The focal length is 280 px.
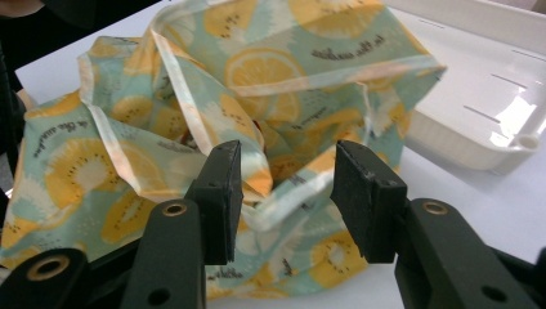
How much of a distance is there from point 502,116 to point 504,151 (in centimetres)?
8.6

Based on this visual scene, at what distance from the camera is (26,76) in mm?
450

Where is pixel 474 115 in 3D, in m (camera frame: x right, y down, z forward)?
(0.207, -0.040, 0.285)

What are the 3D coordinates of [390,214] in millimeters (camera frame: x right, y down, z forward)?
(32, 16, 76)

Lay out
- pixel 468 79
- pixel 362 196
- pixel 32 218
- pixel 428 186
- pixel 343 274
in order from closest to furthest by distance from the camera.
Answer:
pixel 362 196
pixel 32 218
pixel 343 274
pixel 428 186
pixel 468 79

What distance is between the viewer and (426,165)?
10.24 inches

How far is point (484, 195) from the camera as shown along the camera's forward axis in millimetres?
236

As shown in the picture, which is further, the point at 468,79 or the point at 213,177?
the point at 468,79

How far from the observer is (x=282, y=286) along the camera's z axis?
0.199 m

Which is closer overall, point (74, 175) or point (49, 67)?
point (74, 175)

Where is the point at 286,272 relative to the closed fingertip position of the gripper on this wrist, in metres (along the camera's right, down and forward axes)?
(0.001, 0.077, 0.084)

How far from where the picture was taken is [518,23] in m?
0.327

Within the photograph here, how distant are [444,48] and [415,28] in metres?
0.054

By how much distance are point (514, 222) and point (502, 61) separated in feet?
0.684

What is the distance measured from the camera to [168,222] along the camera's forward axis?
0.063 m

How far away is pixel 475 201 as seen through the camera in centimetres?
23.4

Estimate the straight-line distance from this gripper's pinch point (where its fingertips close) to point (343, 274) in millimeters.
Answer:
129

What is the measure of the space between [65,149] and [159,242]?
5.64 inches

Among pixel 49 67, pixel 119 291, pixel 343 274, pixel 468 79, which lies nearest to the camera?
pixel 119 291

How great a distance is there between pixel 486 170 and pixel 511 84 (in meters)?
0.126

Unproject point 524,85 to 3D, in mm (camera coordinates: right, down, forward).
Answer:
(272, -74, 300)

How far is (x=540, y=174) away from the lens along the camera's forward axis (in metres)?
0.242

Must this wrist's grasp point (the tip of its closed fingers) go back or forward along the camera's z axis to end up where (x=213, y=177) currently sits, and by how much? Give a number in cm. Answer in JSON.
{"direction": "back", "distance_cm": 3.6}

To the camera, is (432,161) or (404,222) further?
(432,161)

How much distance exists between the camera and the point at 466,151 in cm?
23.8

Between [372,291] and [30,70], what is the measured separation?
591mm

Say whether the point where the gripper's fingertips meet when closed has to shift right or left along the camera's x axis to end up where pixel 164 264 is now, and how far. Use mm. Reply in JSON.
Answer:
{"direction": "left", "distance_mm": 28}
